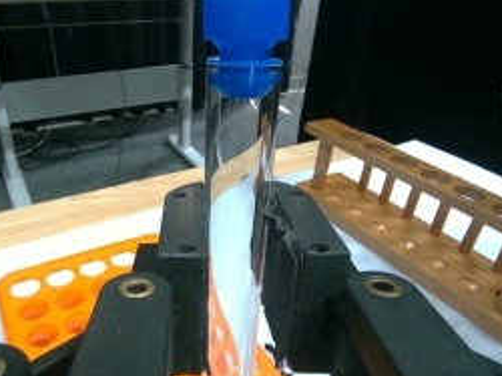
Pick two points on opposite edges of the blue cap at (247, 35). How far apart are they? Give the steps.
Physical size ≈ 1.3 cm
Endpoints: (203, 35), (288, 35)
Size in the image = 288 − 203 = 85 px
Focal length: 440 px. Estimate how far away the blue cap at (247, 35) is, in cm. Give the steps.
Depth = focal length × physical size ÷ size in the image = 440 × 1.3 ÷ 85 = 6.7 cm
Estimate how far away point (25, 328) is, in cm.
24.9
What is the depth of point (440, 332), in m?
0.060
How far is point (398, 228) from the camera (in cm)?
41.2
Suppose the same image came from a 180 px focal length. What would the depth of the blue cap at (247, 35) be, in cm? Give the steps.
Depth = focal length × physical size ÷ size in the image = 180 × 1.3 ÷ 85 = 2.8 cm
